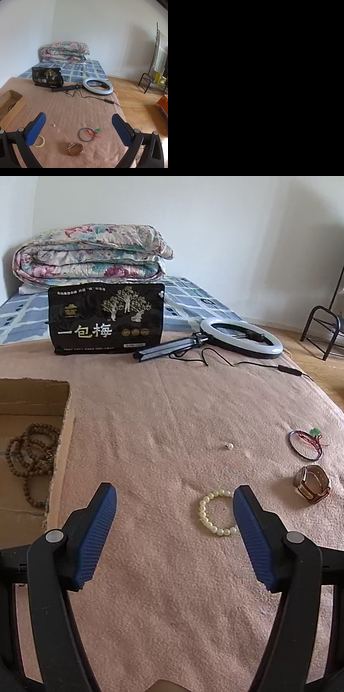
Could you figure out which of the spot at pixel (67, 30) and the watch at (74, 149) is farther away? That would be the spot at pixel (67, 30).
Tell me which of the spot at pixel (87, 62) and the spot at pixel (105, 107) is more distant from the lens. That would be the spot at pixel (87, 62).
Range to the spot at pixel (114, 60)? Somewhere near 1609 mm.
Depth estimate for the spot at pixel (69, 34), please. 1357 mm.
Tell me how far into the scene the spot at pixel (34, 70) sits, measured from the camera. It's about 493 mm away.
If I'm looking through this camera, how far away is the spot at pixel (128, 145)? It's 55 mm away.
